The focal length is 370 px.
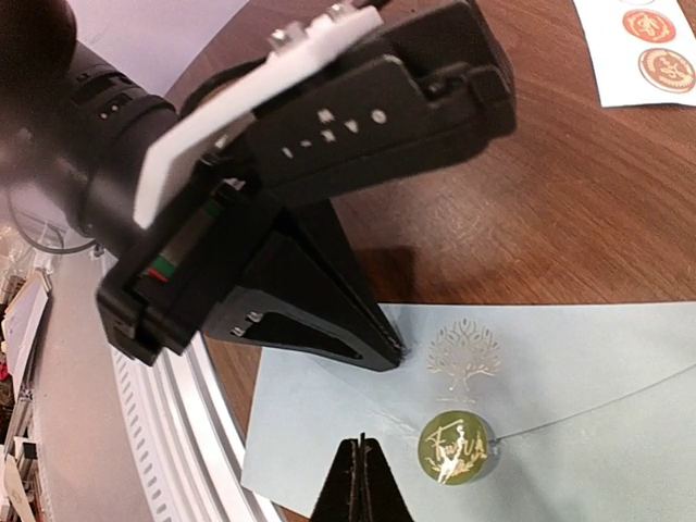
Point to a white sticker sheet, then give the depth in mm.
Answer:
(642, 49), 130 mm

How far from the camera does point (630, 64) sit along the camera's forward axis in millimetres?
133

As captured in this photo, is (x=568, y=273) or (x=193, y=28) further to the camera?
(x=193, y=28)

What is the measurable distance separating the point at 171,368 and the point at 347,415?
155 millimetres

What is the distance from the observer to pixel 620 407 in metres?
0.10

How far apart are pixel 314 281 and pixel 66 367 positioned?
462mm

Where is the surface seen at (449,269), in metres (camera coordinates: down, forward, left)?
(0.005, 0.158, -0.042)

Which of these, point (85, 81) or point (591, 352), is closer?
point (85, 81)

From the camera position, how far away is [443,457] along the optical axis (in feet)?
0.42

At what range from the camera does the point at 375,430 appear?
0.487 ft

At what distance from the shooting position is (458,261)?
0.16 metres

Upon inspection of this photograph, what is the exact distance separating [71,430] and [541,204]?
1.671 ft

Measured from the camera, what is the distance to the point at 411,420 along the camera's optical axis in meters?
0.14

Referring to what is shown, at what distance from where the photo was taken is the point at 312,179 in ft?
0.22

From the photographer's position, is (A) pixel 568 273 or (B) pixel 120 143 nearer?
(B) pixel 120 143

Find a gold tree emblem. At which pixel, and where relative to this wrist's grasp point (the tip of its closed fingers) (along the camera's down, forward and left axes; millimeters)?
(464, 352), offset (-17, 49, -43)

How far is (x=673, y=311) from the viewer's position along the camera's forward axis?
10.1 cm

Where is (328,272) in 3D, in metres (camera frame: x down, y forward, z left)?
(0.005, 0.124, 0.008)

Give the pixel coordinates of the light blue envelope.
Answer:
[587, 364]

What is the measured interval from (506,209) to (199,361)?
8.07 inches
